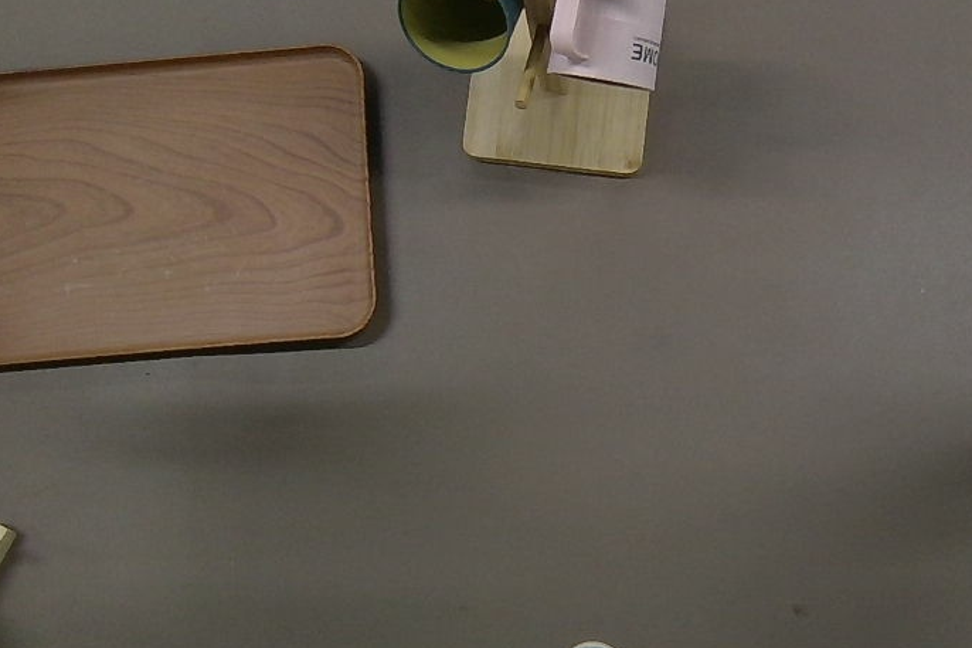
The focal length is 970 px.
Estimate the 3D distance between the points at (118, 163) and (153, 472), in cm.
27.9
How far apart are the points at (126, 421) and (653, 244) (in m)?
0.485
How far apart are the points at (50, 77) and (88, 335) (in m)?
0.241
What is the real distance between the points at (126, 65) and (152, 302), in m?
0.219
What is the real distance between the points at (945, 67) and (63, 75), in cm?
79.7
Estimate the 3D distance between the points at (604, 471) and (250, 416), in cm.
31.3
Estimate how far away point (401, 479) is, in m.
0.845
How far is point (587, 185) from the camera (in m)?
0.872
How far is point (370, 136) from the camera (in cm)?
86.6
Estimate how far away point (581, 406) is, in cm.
85.2
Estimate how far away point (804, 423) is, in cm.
85.1
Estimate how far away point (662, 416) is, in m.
0.850
